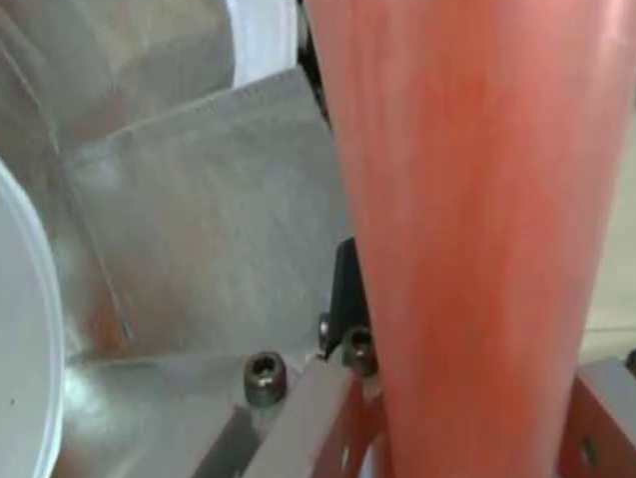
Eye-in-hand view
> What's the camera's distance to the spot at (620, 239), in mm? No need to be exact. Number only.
573
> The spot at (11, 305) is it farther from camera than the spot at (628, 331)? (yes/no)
No
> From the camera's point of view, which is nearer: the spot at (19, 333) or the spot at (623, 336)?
spot at (19, 333)
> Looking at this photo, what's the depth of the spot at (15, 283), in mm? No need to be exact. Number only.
275
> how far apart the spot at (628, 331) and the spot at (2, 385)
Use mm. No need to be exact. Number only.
638
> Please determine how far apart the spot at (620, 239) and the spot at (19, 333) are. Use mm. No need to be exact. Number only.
617
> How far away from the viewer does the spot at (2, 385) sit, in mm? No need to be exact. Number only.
286
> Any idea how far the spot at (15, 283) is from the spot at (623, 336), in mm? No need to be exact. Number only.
625
